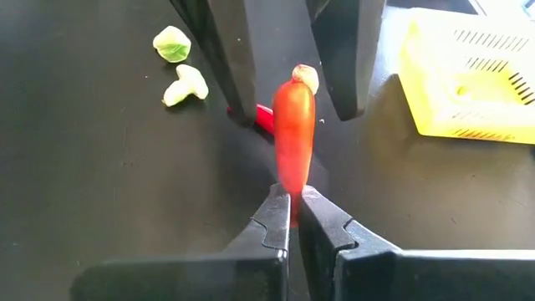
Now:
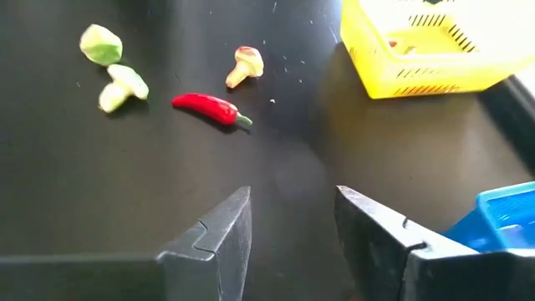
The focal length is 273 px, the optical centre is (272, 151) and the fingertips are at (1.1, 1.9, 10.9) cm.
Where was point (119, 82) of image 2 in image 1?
[184, 80]
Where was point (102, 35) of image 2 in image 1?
[175, 36]
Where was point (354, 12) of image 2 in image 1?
[415, 48]
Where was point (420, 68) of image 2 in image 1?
[475, 114]
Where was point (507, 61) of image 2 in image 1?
out of view
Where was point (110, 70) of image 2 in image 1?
[179, 69]
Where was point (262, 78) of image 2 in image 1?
[315, 97]
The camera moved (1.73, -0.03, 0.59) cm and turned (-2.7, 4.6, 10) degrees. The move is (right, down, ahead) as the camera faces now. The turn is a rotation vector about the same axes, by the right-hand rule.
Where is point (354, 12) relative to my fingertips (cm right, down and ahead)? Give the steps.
Same point in image 1: (415, 48)
Lens distortion: small, but there's too little parallax to triangulate reliably
Depth ~ 23.9 cm
Right of the camera = (x - centre x) * depth / focal length = (354 - 272) * 23.9 / 273 = 7.2 cm
Down from the camera = (y - centre y) * depth / focal length = (12 - 151) * 23.9 / 273 = -12.2 cm
Offset = (right, down, depth) - fingertips = (7.2, -12.2, 23.9) - (1.1, 1.9, 10.9) = (6.1, -14.1, 13.0) cm
Between the fingers? no
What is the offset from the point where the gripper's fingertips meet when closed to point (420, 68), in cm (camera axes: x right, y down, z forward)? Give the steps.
Same point in image 1: (475, 114)
Lens distortion: small, but there's too little parallax to triangulate reliably
Depth ~ 20.9 cm
Right of the camera = (x - centre x) * depth / focal length = (420 - 272) * 20.9 / 273 = 11.3 cm
Down from the camera = (y - centre y) * depth / focal length = (68 - 151) * 20.9 / 273 = -6.4 cm
Offset = (right, down, depth) - fingertips = (11.3, -6.4, 20.9) - (1.1, 1.9, 10.9) = (10.2, -8.3, 10.0) cm
Between the fingers? no
